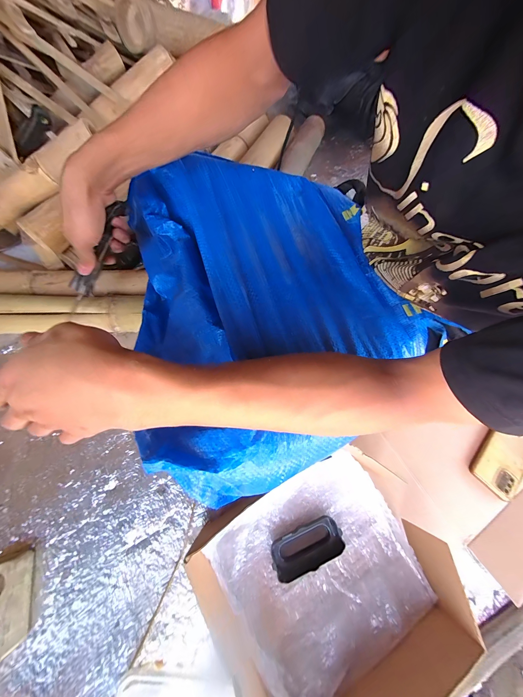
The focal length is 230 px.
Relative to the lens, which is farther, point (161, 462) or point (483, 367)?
point (161, 462)

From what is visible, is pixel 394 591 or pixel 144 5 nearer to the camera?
pixel 394 591

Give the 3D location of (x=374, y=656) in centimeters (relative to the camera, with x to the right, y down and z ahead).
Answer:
(15.2, 41.5, 31.3)

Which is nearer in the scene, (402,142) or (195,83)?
(402,142)

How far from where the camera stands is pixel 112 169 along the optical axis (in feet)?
0.927

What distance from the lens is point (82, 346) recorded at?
5.87 inches

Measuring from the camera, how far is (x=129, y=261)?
494mm

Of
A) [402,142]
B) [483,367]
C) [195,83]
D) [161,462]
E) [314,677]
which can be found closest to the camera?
[483,367]

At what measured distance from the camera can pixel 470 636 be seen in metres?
0.282

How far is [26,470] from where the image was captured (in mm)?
391

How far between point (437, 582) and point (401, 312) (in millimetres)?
372

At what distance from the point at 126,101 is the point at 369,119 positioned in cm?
67.7

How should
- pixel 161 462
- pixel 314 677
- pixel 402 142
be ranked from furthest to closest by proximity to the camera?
pixel 314 677, pixel 402 142, pixel 161 462

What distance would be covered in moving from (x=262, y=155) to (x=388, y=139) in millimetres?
500

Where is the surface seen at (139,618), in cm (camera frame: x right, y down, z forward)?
(-17.6, 39.1, 33.6)

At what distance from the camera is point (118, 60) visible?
1.675ft

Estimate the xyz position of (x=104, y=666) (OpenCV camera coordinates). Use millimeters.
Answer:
(-214, 434, 317)

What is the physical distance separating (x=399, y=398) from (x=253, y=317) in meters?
0.168

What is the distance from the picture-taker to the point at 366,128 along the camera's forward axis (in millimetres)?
733

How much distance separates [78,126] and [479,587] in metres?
0.953

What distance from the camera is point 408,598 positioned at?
0.333 metres

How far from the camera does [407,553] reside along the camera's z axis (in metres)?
0.347

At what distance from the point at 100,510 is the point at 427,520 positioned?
1.869ft
